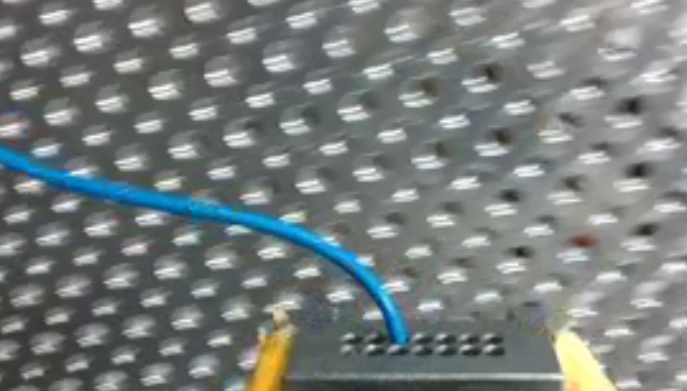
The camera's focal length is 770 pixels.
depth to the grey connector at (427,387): 107mm
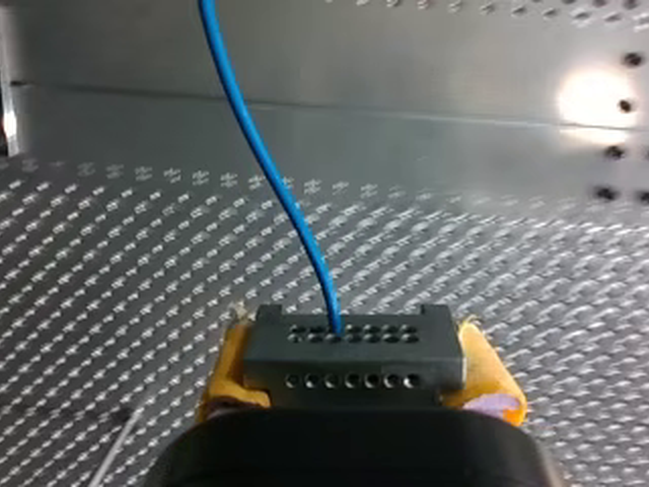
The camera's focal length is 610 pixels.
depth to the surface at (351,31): 403mm
